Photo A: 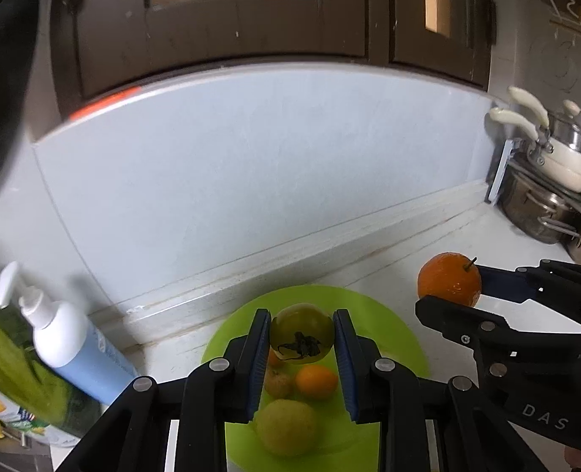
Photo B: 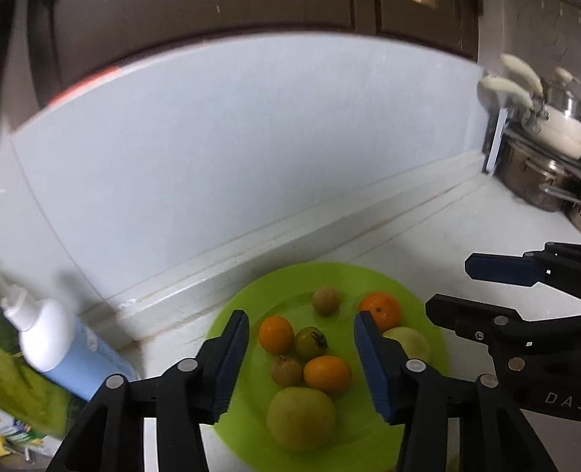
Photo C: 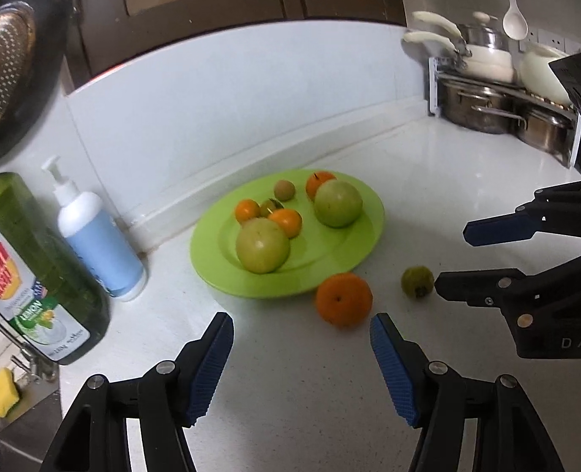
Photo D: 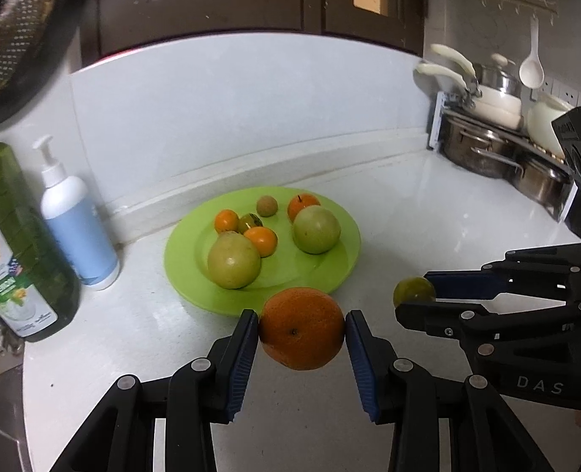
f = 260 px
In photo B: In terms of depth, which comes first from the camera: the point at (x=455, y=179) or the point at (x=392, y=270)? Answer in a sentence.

Out of the point at (x=455, y=179) and the point at (x=392, y=270), closest to the camera is the point at (x=392, y=270).

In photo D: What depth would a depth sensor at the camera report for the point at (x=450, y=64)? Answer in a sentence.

Looking through the camera, the point at (x=450, y=64) is about 0.449 m away.

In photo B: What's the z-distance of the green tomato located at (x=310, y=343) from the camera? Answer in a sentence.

The green tomato located at (x=310, y=343) sits 0.199 m from the camera.

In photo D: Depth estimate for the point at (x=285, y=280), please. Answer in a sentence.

The distance from the camera to the point at (x=285, y=280) is 0.250 m.

